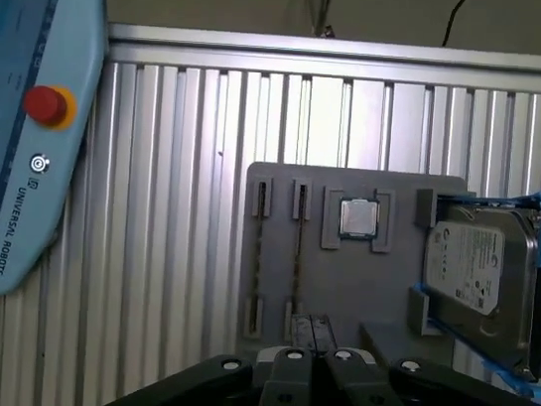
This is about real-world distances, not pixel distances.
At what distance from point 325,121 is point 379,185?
0.079 meters

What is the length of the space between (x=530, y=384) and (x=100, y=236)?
356mm

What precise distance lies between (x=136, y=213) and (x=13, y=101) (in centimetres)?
14.1

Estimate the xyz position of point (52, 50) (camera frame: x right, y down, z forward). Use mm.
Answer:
(-185, -129, 334)

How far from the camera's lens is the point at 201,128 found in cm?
37.6

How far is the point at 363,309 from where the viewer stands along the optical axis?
1.205 ft

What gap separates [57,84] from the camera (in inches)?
13.13

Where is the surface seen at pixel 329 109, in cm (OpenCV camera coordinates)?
(5.6, -8.8, 37.2)

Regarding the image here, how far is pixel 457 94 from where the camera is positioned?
0.369 metres

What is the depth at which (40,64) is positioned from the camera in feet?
1.108

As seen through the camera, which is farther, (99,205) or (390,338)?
(99,205)

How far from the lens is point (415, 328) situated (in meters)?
0.349

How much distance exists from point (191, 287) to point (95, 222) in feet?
0.360

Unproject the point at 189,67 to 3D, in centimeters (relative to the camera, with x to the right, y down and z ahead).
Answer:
(-7.7, -12.8, 37.5)

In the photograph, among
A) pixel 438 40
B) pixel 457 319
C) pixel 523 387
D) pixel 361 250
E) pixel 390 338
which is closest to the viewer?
pixel 523 387

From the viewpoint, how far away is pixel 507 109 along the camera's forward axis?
1.221 ft

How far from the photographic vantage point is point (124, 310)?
1.244ft

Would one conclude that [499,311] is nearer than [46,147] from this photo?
Yes

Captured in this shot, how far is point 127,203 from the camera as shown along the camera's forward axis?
1.235 ft

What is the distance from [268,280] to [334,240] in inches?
2.82

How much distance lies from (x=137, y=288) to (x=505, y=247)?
311mm

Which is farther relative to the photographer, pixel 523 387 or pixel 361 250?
pixel 361 250

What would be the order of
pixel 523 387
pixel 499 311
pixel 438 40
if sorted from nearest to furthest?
pixel 523 387
pixel 499 311
pixel 438 40
